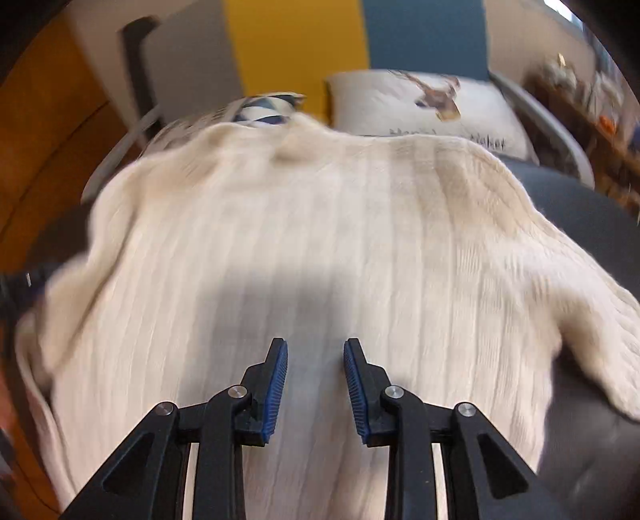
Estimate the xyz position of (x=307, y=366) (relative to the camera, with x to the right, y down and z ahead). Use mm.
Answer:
(-3, 48, 131)

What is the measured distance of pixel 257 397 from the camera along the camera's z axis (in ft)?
0.253

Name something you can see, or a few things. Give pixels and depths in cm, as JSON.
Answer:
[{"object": "cream knit sweater", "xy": [320, 248], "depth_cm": 16.3}]

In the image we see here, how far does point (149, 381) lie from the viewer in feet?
0.437

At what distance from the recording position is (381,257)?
0.510 ft

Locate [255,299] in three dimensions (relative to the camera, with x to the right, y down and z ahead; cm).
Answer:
(-3.6, 1.2, 15.0)

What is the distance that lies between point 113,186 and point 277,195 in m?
0.155

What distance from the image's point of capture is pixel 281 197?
18.9cm

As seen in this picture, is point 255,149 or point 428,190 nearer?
point 428,190

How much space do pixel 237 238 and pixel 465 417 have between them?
0.562ft

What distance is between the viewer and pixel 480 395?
0.104 meters

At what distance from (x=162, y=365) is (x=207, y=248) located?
9.2cm

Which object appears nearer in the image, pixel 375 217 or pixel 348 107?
pixel 375 217

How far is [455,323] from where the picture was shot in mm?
126

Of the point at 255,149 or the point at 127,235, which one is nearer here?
the point at 127,235

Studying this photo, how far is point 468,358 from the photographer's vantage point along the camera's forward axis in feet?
0.377

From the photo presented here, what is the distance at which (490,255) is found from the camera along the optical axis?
0.455 feet
